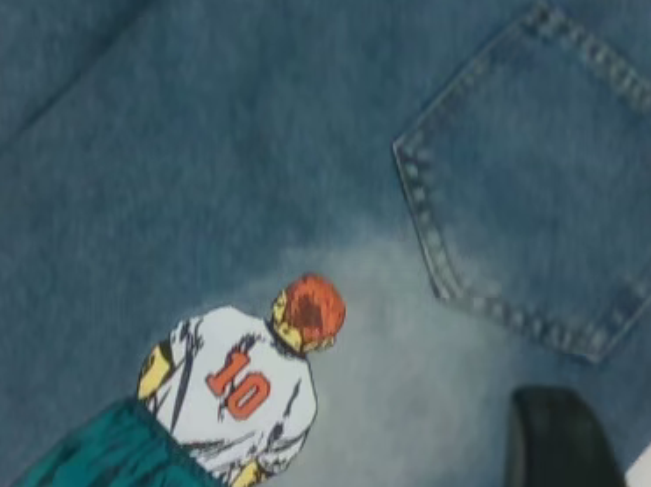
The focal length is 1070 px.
Q1. Find out if the surface at 623,254 is farther than 100cm from the camera
True or false?
A1. False

Q2. Estimate depth: the surface at 25,69.
A2. 39.8cm

Q3. distance from the surface at 78,298 to the surface at 316,156?
A3. 10.9cm

